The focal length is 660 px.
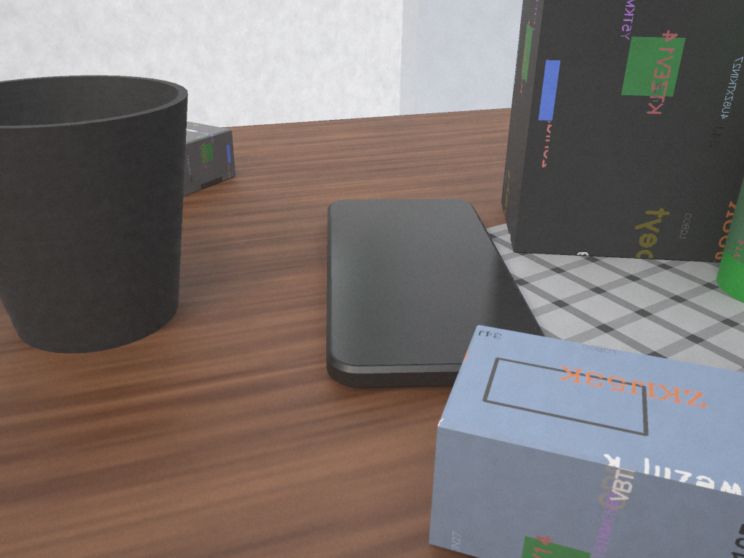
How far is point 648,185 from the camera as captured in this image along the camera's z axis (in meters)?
0.280

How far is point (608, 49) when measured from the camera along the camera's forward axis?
258mm

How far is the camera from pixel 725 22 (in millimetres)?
250

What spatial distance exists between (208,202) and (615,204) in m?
0.207

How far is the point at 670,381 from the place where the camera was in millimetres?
151

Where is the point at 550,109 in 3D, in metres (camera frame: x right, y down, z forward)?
(0.073, -0.070, 0.270)

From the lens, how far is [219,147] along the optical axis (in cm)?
37.7

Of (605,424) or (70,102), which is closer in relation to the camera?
(605,424)

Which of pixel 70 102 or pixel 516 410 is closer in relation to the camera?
pixel 516 410

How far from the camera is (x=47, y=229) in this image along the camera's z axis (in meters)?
0.196

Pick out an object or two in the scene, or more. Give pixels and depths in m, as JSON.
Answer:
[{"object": "cup", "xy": [91, 208], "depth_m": 0.197}]

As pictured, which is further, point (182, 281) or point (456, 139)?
point (456, 139)

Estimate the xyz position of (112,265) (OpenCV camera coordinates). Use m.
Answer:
(-0.083, -0.004, 0.210)

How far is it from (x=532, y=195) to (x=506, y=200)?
47 mm

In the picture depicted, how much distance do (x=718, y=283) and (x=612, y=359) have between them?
0.474ft

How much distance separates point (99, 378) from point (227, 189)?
184mm

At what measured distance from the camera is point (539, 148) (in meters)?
0.278

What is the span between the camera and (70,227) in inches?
7.76
